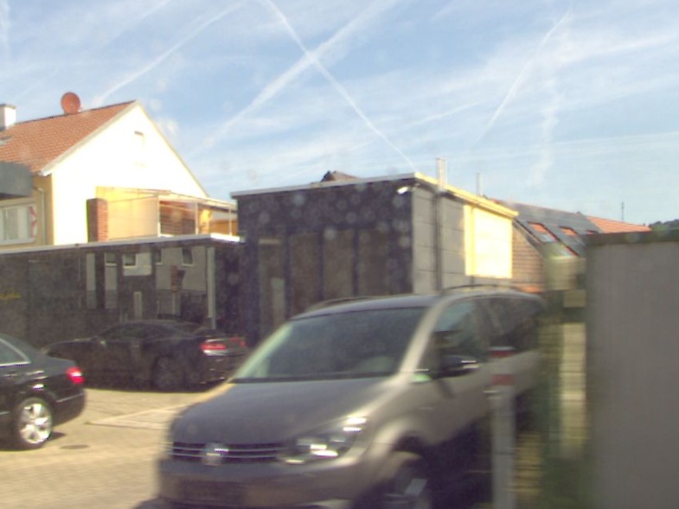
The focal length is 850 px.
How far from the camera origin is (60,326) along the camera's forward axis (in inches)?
834

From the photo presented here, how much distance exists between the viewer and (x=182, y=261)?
77.1 ft

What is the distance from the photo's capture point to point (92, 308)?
24871mm

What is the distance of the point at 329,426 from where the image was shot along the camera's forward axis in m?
5.57

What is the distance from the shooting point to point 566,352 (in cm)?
414

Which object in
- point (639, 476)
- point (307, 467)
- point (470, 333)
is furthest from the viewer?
point (307, 467)

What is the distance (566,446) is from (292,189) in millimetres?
15726

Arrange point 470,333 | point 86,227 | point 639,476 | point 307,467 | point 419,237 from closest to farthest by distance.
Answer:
point 639,476
point 470,333
point 307,467
point 419,237
point 86,227

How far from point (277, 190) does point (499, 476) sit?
15832 mm

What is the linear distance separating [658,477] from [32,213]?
82.9ft

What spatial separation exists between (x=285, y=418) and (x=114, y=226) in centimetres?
2382

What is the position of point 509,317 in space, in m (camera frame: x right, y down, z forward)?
(0.82, 0.30, 4.27)

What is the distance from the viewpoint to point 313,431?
553 centimetres

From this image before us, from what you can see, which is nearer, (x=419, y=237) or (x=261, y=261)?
(x=419, y=237)

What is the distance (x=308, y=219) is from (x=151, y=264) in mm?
6554

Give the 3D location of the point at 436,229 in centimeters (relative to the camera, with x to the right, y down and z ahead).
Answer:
(233, -57, 2139)

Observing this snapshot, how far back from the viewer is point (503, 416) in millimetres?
4256

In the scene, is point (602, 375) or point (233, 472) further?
point (233, 472)

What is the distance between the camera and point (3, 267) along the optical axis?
22.2 meters

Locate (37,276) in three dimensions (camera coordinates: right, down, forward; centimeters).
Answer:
(-839, 58, 2298)

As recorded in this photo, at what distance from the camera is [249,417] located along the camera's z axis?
5189mm

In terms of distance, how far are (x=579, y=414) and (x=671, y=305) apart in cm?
63

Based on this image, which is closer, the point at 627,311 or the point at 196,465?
the point at 627,311
